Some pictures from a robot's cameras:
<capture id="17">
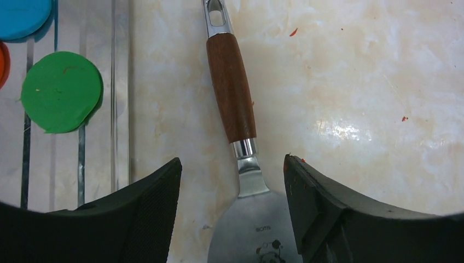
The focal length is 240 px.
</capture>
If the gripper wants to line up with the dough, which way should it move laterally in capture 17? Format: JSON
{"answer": "left"}
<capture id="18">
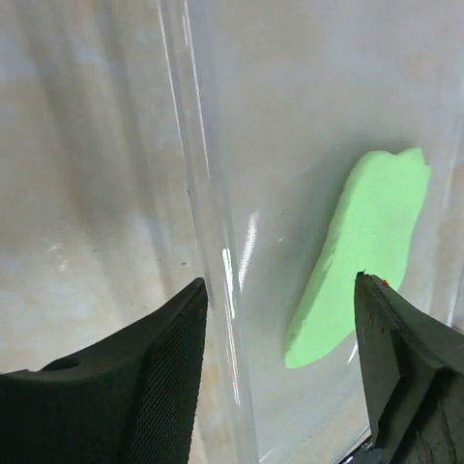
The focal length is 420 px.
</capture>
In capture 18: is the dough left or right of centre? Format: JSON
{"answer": "right"}
